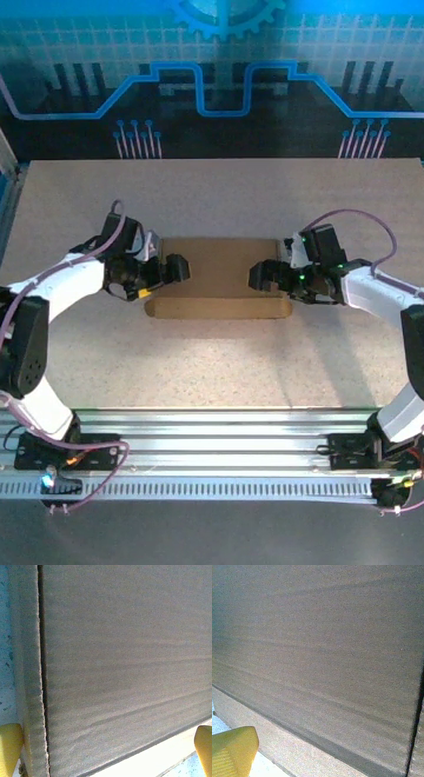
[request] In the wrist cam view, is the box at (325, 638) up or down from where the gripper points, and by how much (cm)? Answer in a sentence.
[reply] You need 3.0 cm up.
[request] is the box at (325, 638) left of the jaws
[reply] Yes.
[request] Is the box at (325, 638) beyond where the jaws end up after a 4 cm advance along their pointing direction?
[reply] Yes.
